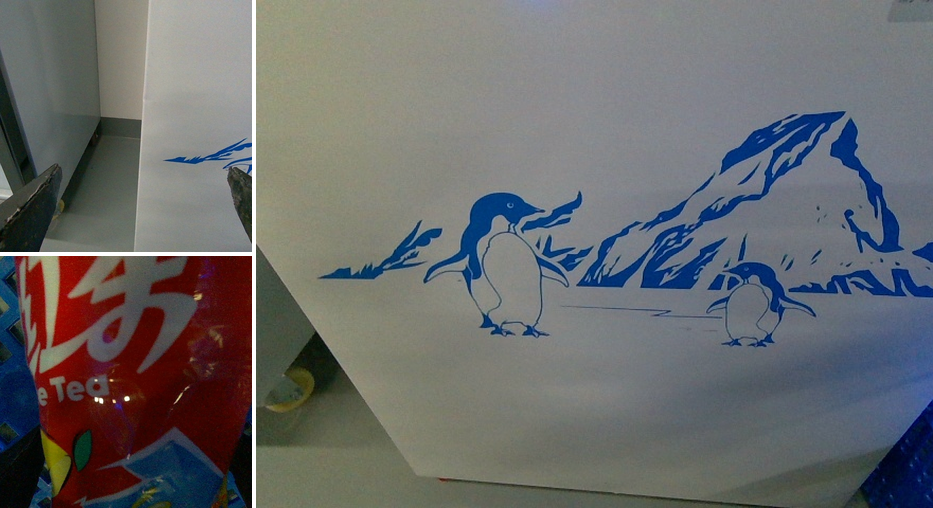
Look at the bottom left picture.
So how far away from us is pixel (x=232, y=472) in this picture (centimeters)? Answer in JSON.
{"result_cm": 8.7}
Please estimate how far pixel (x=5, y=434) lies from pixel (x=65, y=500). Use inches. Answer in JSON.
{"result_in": 2.2}
